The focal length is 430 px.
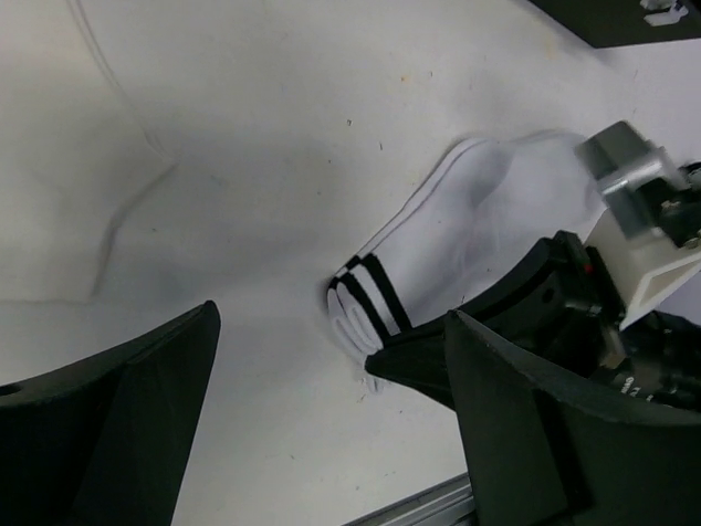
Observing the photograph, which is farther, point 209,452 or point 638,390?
point 209,452

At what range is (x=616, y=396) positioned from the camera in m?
0.079

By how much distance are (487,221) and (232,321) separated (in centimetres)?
20.2

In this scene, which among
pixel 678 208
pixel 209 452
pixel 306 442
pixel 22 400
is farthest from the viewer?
pixel 306 442

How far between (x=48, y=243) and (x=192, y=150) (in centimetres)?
6.6

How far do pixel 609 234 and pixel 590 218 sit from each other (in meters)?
0.256

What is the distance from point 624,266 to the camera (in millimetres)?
187

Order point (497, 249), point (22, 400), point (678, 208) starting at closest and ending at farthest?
point (22, 400)
point (678, 208)
point (497, 249)

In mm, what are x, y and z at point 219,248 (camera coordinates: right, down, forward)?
(-62, -7, 204)

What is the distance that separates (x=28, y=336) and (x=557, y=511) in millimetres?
187

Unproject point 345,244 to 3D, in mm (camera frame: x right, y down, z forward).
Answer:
(-3, -10, 249)

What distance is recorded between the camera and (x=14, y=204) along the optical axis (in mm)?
147

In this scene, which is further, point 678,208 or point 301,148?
point 301,148

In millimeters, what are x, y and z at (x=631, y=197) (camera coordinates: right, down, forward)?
(107, -25, 164)

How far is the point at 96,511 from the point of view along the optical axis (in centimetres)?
7.9

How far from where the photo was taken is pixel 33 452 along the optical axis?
0.204 ft

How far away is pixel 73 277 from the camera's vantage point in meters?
0.165

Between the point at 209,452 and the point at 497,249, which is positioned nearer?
the point at 209,452

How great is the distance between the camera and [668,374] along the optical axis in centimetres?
19.9

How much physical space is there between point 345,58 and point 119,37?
103 millimetres

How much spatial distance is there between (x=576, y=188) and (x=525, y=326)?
0.825 ft

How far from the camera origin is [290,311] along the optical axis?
23.9 centimetres

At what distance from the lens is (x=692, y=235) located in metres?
0.163
